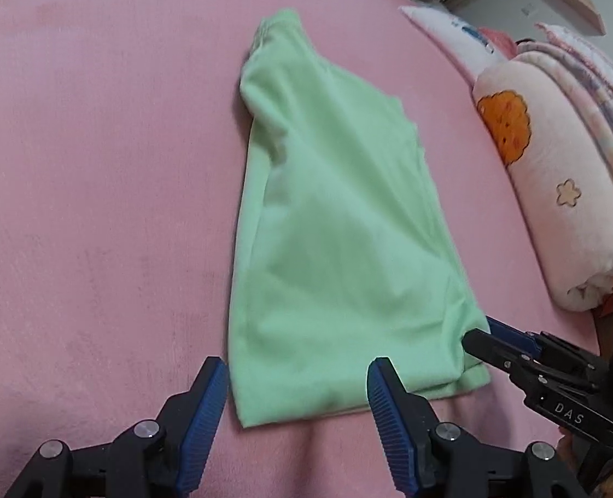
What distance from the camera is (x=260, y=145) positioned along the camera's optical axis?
17.5cm

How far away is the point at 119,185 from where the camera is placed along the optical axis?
11.8 cm

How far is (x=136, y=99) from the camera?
13.8cm

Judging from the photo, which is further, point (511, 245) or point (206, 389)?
point (511, 245)

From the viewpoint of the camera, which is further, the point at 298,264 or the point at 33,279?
the point at 298,264

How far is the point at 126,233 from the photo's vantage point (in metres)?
0.113

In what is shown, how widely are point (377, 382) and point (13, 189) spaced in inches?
5.78

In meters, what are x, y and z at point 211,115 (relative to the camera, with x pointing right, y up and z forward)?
(-0.050, 0.072, 0.166)

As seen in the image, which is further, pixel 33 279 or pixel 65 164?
pixel 65 164

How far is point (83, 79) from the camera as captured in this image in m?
0.120

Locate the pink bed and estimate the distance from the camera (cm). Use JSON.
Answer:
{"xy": [49, 184], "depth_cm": 9.7}

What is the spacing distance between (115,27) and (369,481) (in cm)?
28.3

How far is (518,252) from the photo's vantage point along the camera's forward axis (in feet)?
1.628

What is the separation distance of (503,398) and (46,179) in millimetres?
383

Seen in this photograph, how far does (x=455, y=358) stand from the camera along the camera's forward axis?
0.704 feet

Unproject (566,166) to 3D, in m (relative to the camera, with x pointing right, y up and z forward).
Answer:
(0.580, 0.200, 0.571)

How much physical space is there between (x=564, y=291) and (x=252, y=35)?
73.1 centimetres

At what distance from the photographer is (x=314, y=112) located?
215mm
